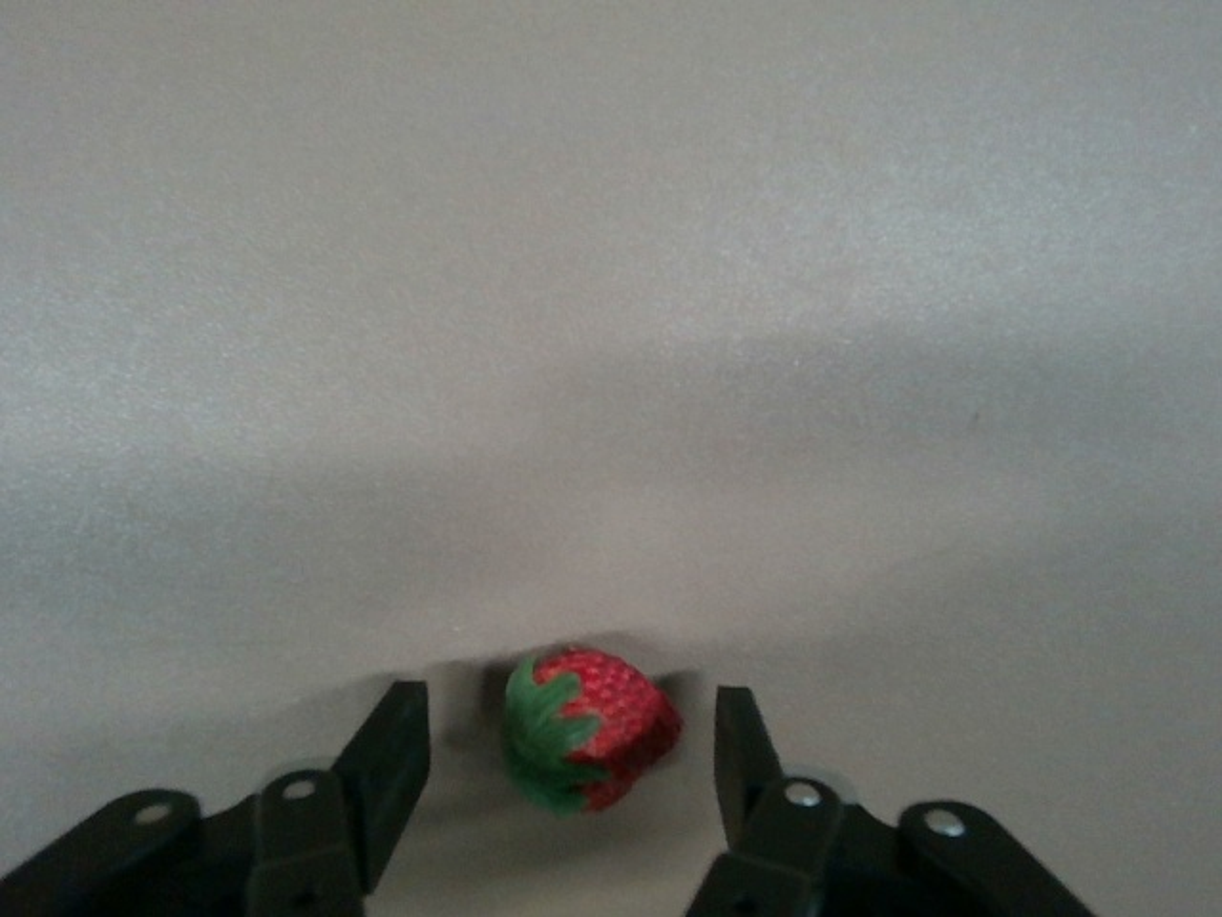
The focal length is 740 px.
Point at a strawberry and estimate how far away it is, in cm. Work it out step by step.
Position in the image: (587, 721)
Edge pixels: (517, 785), (633, 669)
Size in pixels = sqrt((633 - 517)**2 + (785 - 669)**2) = 164 px
Actual size ~ 3.1 cm
Distance = focal length * actual size / size in pixels = 740 * 3.1 / 164 = 14.0 cm
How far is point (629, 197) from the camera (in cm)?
15.4
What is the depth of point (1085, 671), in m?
0.17
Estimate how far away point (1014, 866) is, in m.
0.10
